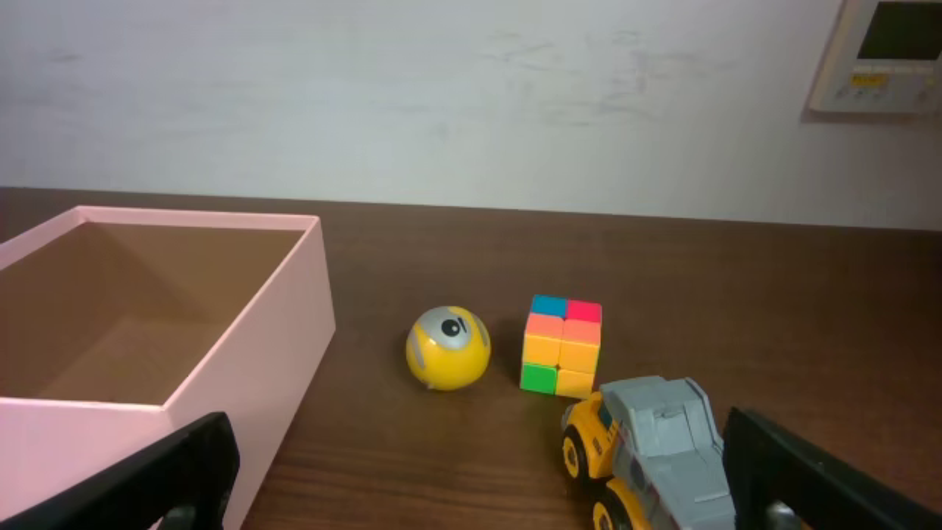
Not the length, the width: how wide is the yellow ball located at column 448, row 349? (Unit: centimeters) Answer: approx. 5.7 centimeters
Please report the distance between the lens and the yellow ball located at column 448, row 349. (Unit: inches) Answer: approx. 12.0 inches
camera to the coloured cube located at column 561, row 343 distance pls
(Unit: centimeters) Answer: approx. 31.3 centimeters
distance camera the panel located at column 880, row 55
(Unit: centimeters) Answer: approx. 49.5 centimeters
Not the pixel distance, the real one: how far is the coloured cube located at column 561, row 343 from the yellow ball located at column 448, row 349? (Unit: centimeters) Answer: approx. 7.4 centimeters
